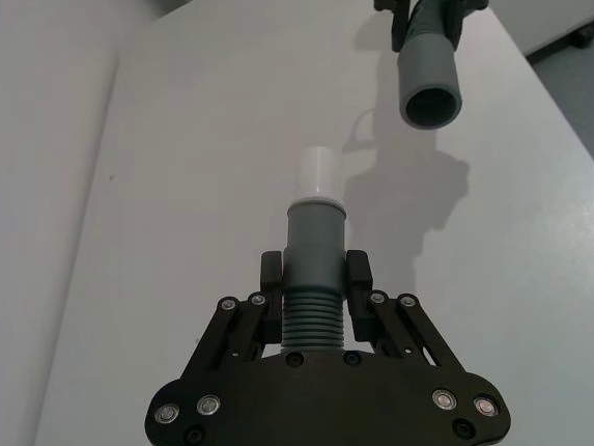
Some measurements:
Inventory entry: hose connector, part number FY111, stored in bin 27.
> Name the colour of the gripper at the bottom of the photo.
Black
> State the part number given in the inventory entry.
The part number is FY111.
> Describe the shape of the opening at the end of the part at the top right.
Round
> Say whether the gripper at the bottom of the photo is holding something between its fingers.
Yes, the gripper is holding something between its fingers.
> Where along the depth axis is the table seen at 175,194, counting from the camera? In metres, please. No need to be exact. Use a full sentence.
From the lens, the table seen at 175,194 is about 0.46 m away.
